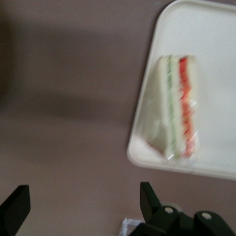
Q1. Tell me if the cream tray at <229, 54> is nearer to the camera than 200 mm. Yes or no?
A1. no

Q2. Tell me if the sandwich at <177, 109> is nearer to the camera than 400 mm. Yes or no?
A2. yes

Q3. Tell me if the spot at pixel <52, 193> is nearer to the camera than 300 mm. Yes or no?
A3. no

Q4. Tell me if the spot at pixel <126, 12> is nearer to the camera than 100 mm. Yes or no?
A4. no

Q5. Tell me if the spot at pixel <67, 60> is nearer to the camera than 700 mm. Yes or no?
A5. yes

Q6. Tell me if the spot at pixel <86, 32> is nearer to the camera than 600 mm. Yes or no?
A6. yes

